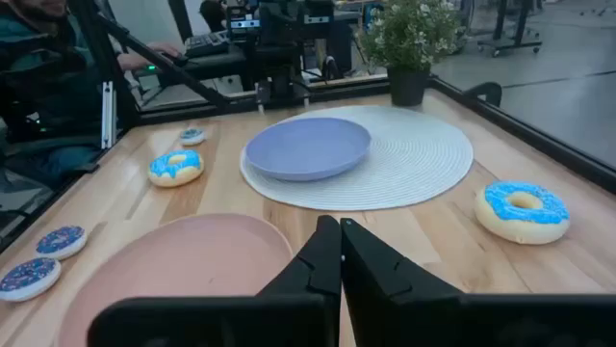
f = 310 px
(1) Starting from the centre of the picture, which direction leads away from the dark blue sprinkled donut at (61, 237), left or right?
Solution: right
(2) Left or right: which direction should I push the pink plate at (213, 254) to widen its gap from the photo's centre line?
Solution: left
